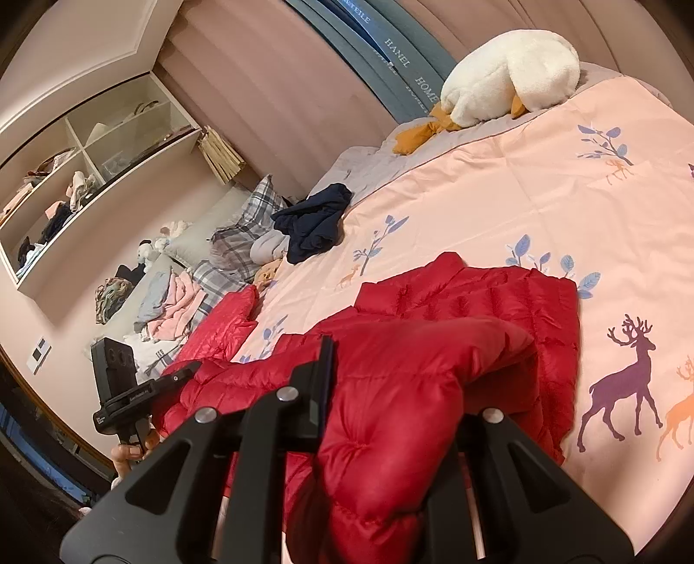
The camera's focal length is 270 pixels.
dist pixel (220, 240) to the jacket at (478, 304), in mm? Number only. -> 1156
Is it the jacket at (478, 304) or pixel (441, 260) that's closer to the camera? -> jacket at (478, 304)
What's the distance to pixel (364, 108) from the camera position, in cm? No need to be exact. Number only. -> 123
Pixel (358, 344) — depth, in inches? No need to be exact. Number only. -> 4
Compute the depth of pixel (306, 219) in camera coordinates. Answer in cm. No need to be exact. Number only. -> 88
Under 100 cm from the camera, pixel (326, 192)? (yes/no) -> Yes.
